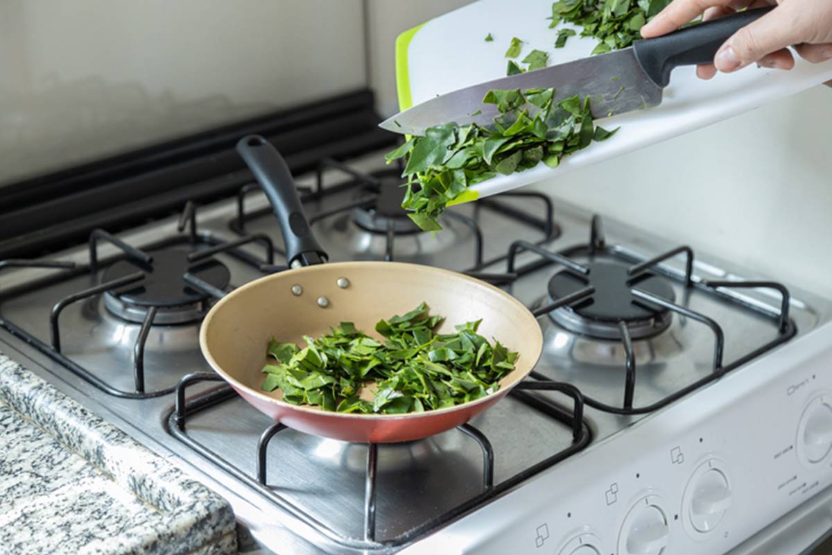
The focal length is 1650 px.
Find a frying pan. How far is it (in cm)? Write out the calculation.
Position in the image: (347, 302)
Opposite edges: (234, 289), (529, 370)
Apparent size = √((529 - 234)² + (370 - 289)²) = 306 px
Actual size ≈ 22.1 cm
Distance = focal length · actual size / apparent size = 1650 · 22.1 / 306 = 119.2 cm
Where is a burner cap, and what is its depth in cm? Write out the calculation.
Position in the image: (611, 301)
Opposite edges: (549, 295), (669, 311)
Apparent size = √((669 - 549)² + (311 - 295)²) = 121 px
Actual size ≈ 9.4 cm
Distance = focal length · actual size / apparent size = 1650 · 9.4 / 121 = 128.2 cm
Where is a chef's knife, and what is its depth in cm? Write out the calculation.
Position in the image: (586, 78)
Opposite edges: (383, 127), (769, 11)
Apparent size = √((769 - 383)² + (127 - 11)²) = 403 px
Actual size ≈ 28.5 cm
Distance = focal length · actual size / apparent size = 1650 · 28.5 / 403 = 116.7 cm
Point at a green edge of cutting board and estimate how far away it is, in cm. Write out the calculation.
Position in the image: (406, 91)
Opposite edges: (396, 38), (459, 203)
Apparent size = √((459 - 396)² + (203 - 38)²) = 177 px
Actual size ≈ 14.2 cm
Distance = focal length · actual size / apparent size = 1650 · 14.2 / 177 = 132.4 cm
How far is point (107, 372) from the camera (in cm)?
121.9
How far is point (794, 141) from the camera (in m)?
1.352
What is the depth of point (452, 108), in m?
1.167
